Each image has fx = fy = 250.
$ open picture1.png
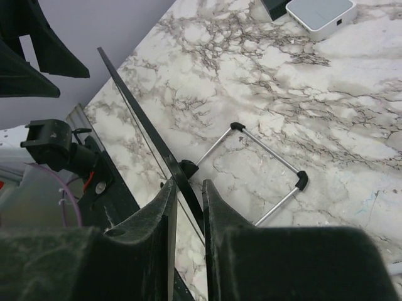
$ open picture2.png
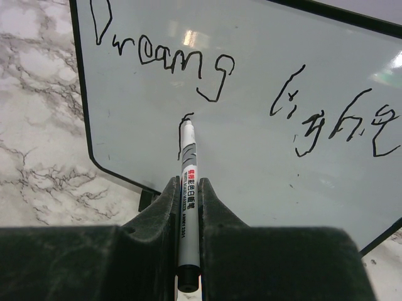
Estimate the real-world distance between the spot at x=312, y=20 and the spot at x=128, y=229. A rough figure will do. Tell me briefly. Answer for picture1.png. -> Straight line: 44 cm.
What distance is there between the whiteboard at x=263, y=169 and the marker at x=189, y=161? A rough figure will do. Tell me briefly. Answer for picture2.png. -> Estimated: 8 cm.
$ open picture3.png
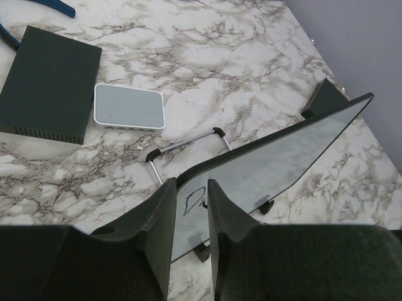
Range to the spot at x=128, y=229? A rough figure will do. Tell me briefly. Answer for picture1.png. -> Roughly 8 cm from the viewpoint.
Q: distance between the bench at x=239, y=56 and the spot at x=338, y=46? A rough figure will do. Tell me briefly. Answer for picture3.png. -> Best guess: 37 cm.
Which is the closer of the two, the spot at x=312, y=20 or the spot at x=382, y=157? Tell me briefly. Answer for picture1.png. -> It's the spot at x=382, y=157.
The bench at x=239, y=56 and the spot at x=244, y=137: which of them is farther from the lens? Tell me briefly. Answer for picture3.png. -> My answer is the bench at x=239, y=56.
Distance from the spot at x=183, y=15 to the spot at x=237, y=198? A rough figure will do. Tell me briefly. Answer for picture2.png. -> roughly 16 cm
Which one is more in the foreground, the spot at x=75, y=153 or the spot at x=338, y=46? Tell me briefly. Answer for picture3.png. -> Looks like the spot at x=75, y=153.
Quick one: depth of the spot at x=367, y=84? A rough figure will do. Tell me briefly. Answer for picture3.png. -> 70 cm or so.
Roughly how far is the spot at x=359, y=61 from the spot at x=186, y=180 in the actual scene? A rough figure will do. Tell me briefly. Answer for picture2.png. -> Somewhere around 12 cm.
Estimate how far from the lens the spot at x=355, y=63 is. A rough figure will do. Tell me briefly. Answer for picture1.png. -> Its depth is about 34 cm.
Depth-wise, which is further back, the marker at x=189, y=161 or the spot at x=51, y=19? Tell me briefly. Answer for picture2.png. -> It's the spot at x=51, y=19.
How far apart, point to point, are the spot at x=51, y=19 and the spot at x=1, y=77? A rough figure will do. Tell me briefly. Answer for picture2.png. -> I get 16 cm.
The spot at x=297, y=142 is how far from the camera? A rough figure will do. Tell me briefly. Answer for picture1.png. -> Maybe 34 cm.
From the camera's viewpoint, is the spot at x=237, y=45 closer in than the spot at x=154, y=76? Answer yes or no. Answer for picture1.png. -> yes
